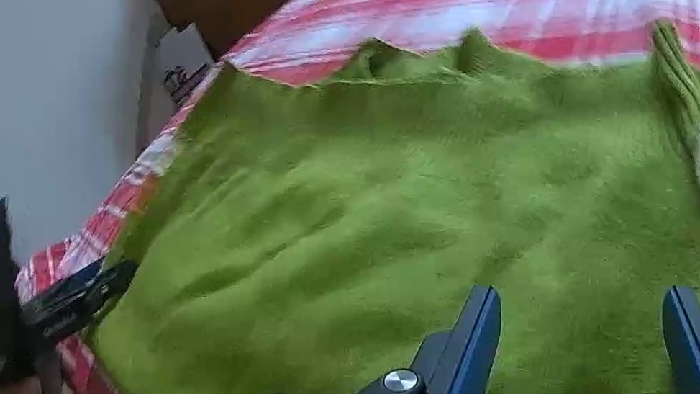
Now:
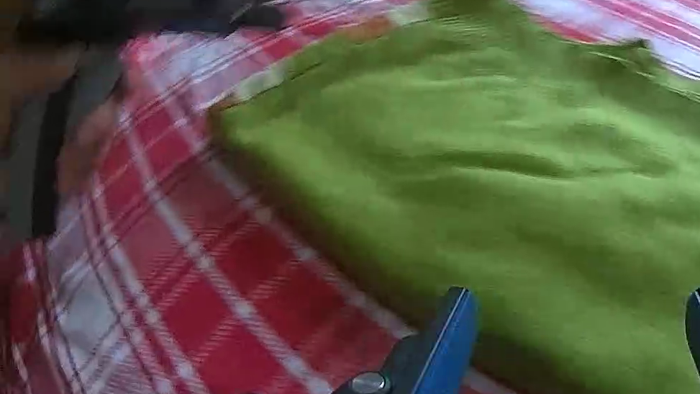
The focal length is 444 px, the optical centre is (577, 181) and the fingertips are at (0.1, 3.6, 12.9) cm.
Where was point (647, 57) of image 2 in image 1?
[379, 56]
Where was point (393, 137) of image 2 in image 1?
[156, 293]
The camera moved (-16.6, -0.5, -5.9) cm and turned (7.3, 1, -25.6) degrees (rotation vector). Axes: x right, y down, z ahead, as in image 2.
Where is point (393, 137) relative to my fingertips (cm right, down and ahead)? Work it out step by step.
In image 1: (156, 293)
Lens distortion: too large to triangulate
Depth ≈ 21.9 cm
Right of the camera ≈ -9.7 cm
Down from the camera ≈ -2.3 cm
Offset = (right, down, depth) - fingertips = (-9.7, -2.3, 21.9) - (0.1, 3.6, 12.9) = (-9.8, -5.9, 9.0) cm
Is that point where the fingertips would close? no
